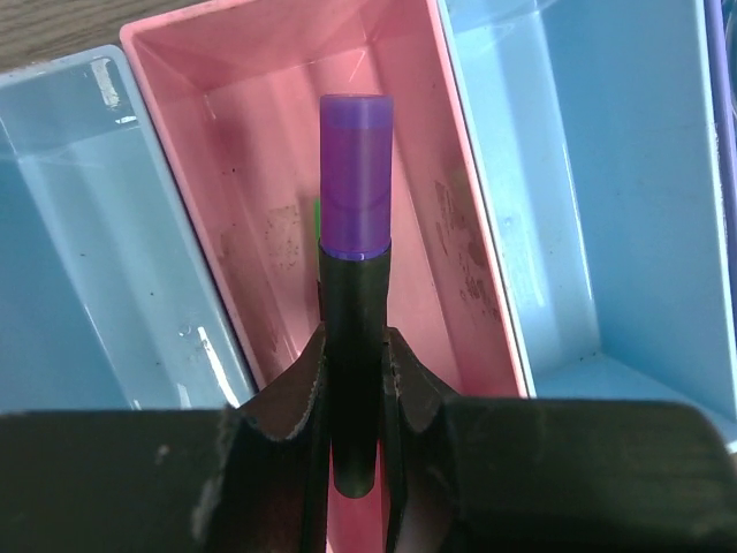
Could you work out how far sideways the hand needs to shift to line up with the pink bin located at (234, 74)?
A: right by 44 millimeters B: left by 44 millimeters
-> B: left by 44 millimeters
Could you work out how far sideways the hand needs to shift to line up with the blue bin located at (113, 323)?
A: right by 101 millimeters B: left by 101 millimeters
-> B: left by 101 millimeters
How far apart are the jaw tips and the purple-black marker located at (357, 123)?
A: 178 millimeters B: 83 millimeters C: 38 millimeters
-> B: 83 millimeters
